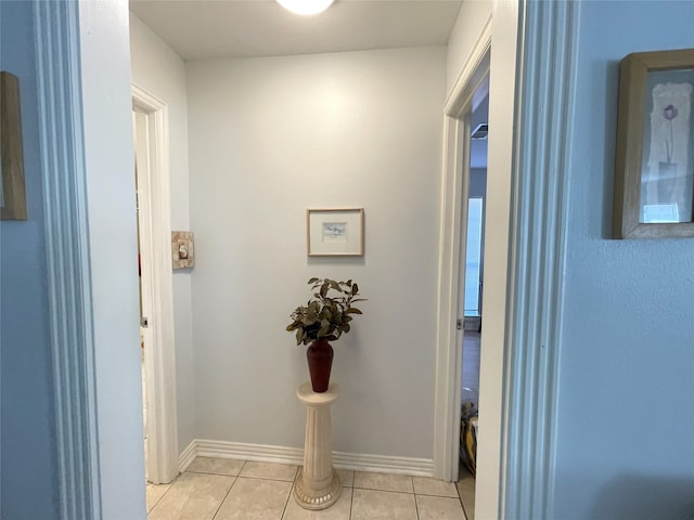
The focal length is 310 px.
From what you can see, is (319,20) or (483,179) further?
(483,179)

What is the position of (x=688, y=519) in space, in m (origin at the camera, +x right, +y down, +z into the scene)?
(0.67, 0.51, 0.61)

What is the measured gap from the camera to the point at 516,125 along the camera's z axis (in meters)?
0.59

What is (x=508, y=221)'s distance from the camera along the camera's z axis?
2.01 ft

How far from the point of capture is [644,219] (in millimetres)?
554

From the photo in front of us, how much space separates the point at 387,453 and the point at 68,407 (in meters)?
1.66

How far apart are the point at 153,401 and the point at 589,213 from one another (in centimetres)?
208

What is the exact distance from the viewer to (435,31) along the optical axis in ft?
5.03

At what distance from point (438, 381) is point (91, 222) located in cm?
170

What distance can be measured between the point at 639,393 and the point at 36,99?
136cm

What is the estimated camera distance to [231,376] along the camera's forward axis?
6.28 feet

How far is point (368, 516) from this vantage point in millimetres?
1553

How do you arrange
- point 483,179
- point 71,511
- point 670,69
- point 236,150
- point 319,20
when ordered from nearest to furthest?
point 670,69
point 71,511
point 319,20
point 236,150
point 483,179

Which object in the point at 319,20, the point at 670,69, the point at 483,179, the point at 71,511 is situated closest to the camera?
the point at 670,69

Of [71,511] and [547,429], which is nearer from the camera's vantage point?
[547,429]

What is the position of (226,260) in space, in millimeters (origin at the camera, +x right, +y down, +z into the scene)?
(-724, 3, 1854)

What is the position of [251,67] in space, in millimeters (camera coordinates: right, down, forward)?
(-544, -1091, 1757)

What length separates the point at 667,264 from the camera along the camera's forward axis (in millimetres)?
574

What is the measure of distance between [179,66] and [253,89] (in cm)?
43

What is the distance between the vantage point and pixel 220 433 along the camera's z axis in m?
1.96

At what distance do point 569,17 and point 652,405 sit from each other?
74cm

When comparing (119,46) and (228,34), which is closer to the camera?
(119,46)

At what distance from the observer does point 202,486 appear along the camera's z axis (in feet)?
5.69
